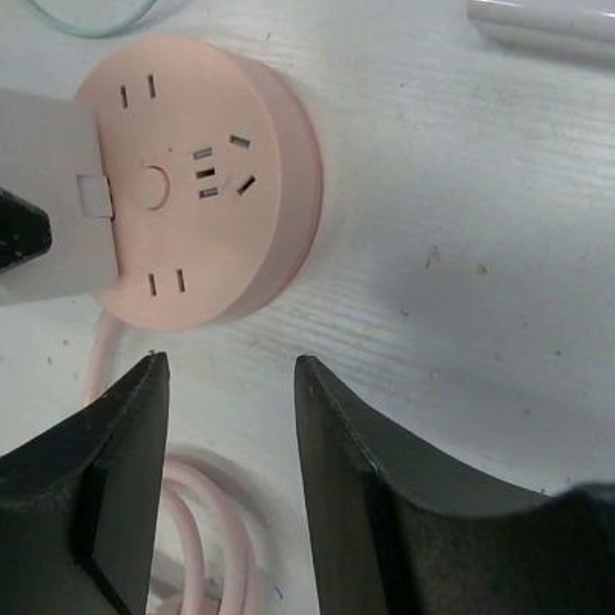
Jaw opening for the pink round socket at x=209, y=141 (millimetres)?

73 mm

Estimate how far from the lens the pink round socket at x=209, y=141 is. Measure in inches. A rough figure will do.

7 in

